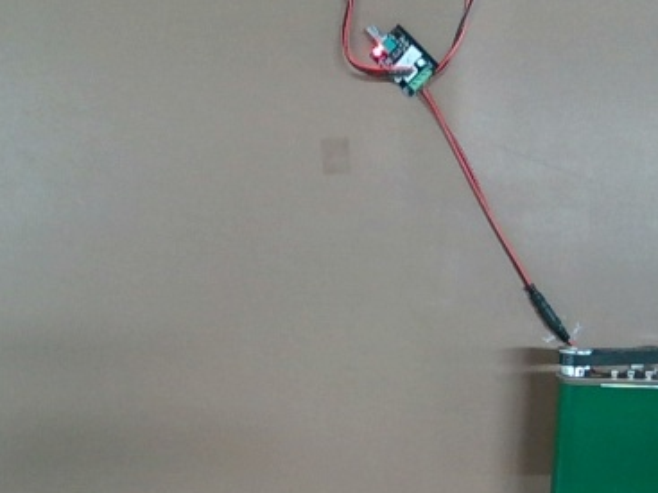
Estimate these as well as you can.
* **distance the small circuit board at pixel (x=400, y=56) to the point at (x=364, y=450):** 34.0 cm
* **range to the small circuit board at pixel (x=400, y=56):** 59.2 cm
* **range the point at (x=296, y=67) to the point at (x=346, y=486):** 36.6 cm
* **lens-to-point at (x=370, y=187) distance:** 60.2 cm
